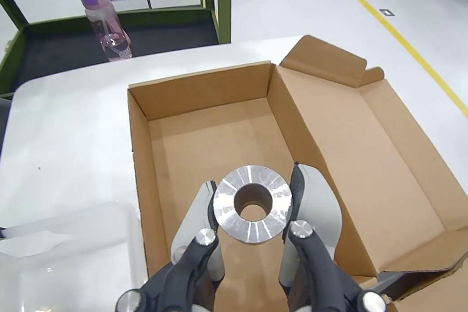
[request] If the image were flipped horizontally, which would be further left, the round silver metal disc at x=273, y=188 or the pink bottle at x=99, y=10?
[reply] the round silver metal disc
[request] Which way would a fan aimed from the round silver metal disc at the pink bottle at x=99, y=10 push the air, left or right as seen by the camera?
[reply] left
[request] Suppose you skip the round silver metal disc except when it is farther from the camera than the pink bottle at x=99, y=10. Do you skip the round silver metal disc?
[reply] yes
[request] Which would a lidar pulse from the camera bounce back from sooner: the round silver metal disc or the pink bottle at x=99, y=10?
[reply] the round silver metal disc
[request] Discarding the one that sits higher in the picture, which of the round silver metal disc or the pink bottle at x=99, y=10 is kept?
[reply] the round silver metal disc
